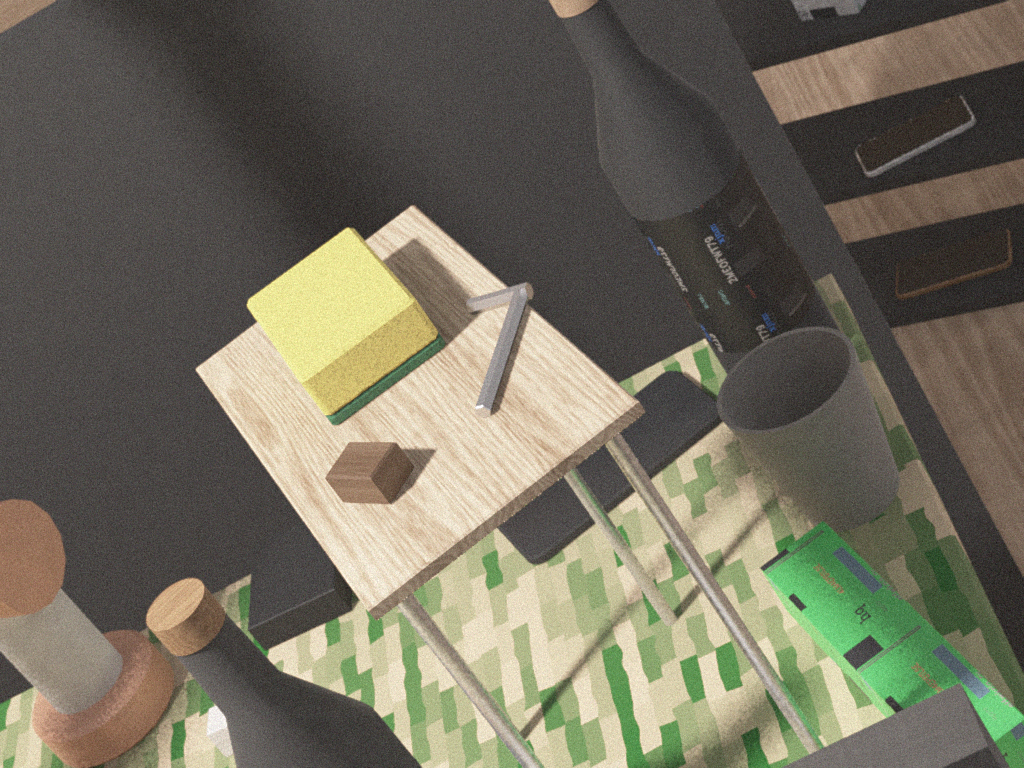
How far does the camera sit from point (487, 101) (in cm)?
168.5

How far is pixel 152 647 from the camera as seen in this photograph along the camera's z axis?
1438mm

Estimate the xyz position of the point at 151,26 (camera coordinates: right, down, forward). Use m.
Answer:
(-0.270, -0.268, 1.619)

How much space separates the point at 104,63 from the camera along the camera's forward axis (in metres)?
1.63

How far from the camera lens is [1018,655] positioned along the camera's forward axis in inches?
81.61

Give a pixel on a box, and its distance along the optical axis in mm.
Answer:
(293, 587), 1417 mm

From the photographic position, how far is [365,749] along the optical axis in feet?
3.23

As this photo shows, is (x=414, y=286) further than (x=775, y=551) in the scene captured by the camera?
No

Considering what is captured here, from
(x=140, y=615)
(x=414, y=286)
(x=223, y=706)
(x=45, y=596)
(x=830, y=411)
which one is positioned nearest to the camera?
(x=223, y=706)

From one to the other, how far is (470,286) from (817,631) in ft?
0.90

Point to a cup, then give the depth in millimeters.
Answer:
[825,444], 1177 millimeters

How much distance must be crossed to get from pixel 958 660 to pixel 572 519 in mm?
344

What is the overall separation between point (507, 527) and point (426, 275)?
0.36 m

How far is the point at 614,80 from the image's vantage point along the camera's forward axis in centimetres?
123.8

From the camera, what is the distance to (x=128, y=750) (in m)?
1.41

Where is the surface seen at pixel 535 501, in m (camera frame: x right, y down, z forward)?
(0.015, 0.075, 1.379)

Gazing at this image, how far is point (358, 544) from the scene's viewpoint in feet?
2.98

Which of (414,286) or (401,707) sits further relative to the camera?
(401,707)

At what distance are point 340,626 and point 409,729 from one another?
0.13 metres
